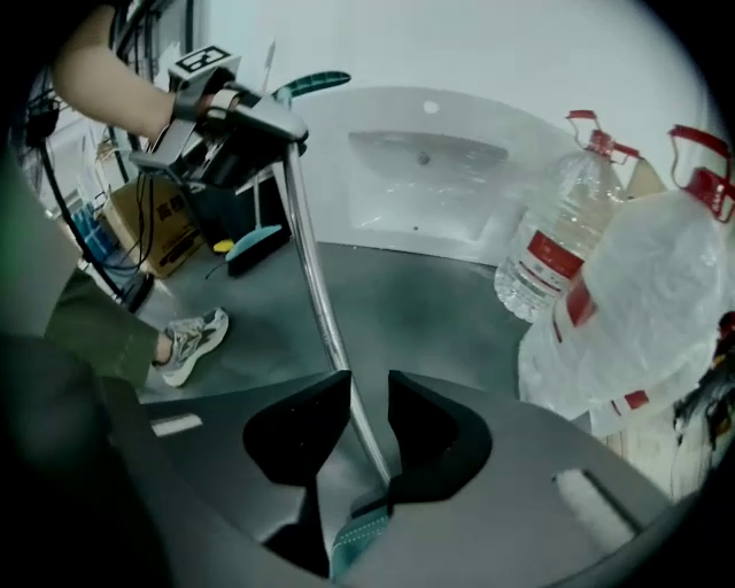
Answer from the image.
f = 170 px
Find the depth of pixel (456, 231). Give it in cm.
Answer: ~53.9 cm
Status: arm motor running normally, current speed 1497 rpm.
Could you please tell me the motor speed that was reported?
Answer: The reported motor speed is 1497 rpm.
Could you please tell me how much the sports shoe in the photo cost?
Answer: I'm sorry, but I can't tell the shoe's price from the photo.
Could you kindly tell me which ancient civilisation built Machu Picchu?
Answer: Machu Picchu was built by the Inca civilisation, though in the fifteenth century rather than in ancient times.
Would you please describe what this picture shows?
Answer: A wide-angle view past two dark gripper jaws shows a long metal pole, a white basin, large clear plastic bottles with red caps and handles, and part of a person wearing a sports shoe on a grey-green floor.
Does the white basin located at (425, 172) appear deeper in the image than pixel (374, 381)? Answer yes or no.
Answer: yes
